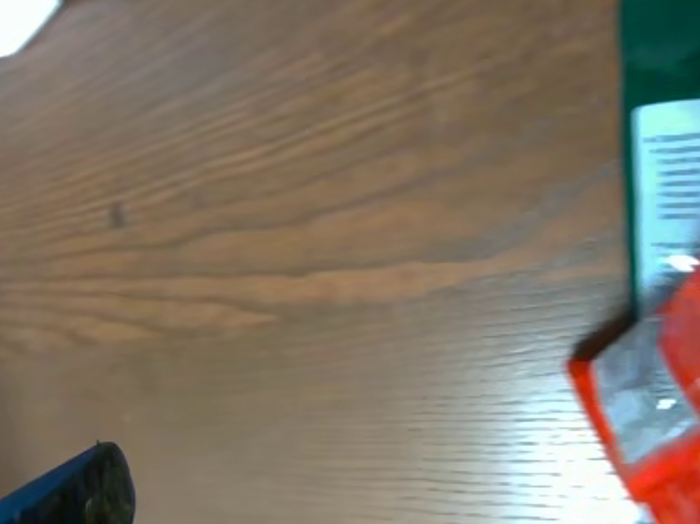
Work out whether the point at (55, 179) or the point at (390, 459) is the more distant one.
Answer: the point at (55, 179)
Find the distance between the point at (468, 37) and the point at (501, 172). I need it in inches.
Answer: 2.1 inches
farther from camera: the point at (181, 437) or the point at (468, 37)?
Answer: the point at (181, 437)
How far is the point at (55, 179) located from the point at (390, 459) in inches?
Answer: 11.5 inches
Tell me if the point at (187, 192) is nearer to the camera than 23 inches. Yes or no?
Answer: yes
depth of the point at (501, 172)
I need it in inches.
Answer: 9.1 inches
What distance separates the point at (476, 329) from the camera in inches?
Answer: 9.8 inches
